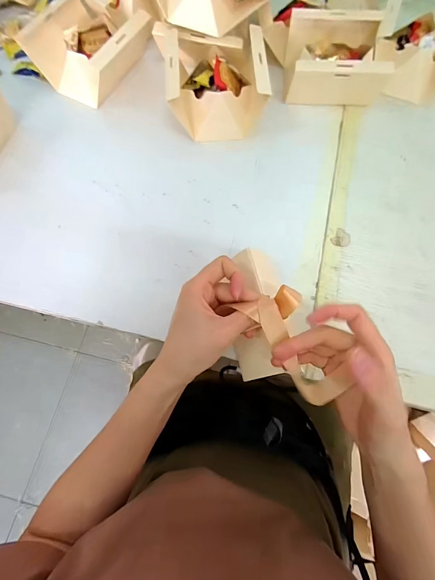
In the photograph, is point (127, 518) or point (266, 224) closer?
point (127, 518)

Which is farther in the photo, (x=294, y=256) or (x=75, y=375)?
(x=75, y=375)

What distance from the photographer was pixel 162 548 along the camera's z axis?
9.56 inches

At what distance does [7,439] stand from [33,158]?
0.921 metres

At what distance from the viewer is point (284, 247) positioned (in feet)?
1.286

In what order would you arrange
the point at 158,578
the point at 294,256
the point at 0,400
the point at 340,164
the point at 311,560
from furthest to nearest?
the point at 0,400
the point at 340,164
the point at 294,256
the point at 311,560
the point at 158,578

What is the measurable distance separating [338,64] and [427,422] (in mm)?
613

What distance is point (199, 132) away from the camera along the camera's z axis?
43.4 cm

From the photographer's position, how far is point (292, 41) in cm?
45.8

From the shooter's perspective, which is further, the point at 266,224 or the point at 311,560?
the point at 266,224

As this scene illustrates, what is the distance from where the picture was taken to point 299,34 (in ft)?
1.478

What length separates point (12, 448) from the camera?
940 millimetres

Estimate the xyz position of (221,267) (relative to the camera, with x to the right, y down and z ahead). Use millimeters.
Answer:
(3, -20, 281)

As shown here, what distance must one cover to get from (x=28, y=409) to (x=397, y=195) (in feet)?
3.741

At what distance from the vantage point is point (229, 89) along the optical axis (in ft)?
1.330

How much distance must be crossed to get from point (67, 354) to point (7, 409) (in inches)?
9.54

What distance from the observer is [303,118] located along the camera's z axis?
0.463m

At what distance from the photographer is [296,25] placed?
1.456ft

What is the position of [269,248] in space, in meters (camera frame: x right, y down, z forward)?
(0.066, -0.053, 0.393)

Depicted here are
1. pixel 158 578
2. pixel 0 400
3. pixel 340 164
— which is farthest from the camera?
pixel 0 400

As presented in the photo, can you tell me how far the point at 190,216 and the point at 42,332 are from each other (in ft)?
2.853

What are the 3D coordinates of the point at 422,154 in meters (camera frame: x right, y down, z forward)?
(0.292, -0.193, 0.437)

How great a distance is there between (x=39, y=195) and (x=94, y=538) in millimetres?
391
